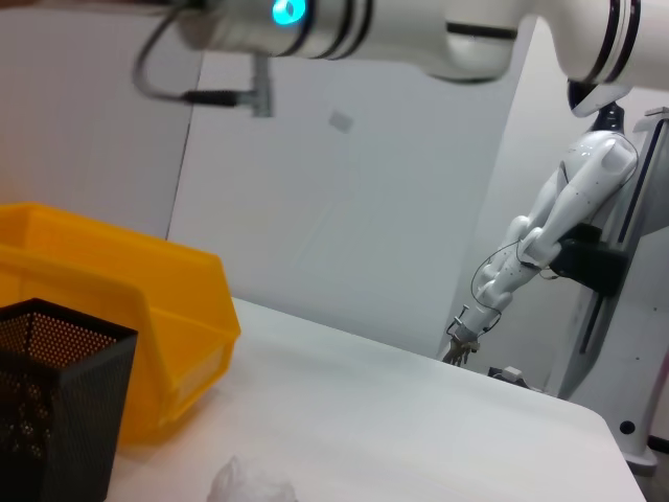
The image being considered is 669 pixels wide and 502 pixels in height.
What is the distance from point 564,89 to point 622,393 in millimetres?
1095

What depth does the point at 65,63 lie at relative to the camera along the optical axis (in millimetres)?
574

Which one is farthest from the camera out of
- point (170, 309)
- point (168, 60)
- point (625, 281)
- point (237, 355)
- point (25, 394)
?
point (625, 281)

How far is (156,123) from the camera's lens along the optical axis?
76.8 centimetres

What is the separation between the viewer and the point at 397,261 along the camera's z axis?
0.846 metres

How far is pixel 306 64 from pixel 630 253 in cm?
144.2

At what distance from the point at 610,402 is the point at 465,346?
17.94 inches

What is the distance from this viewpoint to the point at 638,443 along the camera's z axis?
1974 mm

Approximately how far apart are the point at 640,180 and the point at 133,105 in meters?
1.673

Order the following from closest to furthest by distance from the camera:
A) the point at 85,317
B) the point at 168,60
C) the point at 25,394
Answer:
the point at 25,394
the point at 85,317
the point at 168,60

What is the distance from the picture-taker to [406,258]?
845mm

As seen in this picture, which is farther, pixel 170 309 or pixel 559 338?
pixel 559 338

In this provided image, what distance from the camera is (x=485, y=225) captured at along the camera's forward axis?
245.2 centimetres

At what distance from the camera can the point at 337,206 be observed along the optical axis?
33.20 inches

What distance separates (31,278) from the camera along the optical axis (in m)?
0.435

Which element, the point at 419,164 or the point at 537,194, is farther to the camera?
the point at 537,194

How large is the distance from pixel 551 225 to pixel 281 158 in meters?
1.234

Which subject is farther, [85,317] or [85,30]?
[85,30]

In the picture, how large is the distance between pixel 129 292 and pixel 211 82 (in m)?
0.488

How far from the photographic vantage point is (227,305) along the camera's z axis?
21.60 inches

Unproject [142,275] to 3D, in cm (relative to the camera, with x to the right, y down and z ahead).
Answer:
(-16.1, 1.9, 55.7)

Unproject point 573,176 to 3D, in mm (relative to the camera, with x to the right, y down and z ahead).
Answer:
(725, -229, 1892)

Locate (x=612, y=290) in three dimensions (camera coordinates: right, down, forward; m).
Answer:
(0.848, 0.109, 1.915)
